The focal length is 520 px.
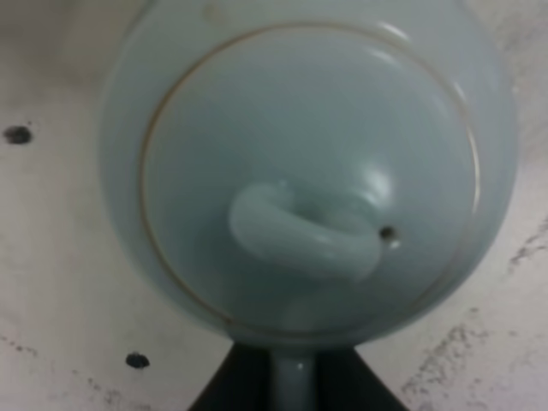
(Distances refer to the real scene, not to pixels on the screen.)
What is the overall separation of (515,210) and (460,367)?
0.225ft

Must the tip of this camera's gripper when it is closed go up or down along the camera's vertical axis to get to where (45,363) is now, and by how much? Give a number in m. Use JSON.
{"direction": "down", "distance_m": 0.039}

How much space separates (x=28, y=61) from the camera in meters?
0.188

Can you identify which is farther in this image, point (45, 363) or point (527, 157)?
point (45, 363)

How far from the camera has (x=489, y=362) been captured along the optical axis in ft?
0.683

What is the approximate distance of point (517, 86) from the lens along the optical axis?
0.172 meters

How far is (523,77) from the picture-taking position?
0.171 m

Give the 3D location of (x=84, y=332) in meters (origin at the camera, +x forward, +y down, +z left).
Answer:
(0.225, 0.053, 0.083)

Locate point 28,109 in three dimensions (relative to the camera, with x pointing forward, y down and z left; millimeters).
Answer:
(194, -37, 92)

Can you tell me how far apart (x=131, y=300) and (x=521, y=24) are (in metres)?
0.176

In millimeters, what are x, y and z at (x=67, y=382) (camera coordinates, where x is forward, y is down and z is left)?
(236, 78, 95)

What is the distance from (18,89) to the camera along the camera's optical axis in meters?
0.192

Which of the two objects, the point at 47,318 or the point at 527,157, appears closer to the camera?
the point at 527,157

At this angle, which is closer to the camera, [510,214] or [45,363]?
[510,214]

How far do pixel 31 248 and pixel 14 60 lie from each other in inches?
2.93

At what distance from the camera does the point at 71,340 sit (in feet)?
0.746

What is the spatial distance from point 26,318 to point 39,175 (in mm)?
67

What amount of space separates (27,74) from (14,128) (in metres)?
0.021

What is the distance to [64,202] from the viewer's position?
0.673 ft

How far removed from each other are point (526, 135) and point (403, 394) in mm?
114

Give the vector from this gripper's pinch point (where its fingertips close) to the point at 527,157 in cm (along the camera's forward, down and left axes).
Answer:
(5.6, -4.8, -8.2)

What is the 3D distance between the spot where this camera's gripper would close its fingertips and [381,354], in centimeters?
10.1

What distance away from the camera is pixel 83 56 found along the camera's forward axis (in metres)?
0.185

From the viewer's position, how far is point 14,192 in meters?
0.206

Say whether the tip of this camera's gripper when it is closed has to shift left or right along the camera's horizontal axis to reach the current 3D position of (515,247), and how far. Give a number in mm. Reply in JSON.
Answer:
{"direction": "right", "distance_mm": 83}
